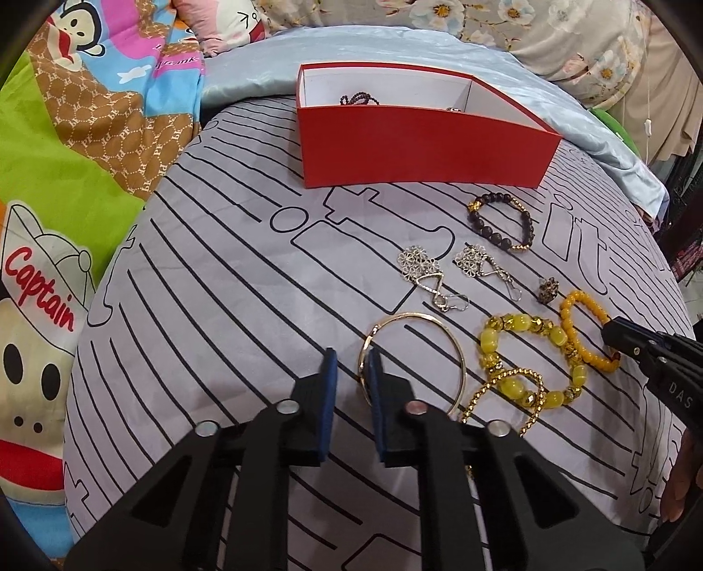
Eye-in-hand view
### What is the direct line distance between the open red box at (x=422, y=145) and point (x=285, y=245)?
11.9 cm.

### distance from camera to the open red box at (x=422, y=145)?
17.1 cm.

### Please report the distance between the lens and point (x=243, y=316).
13.6 cm.

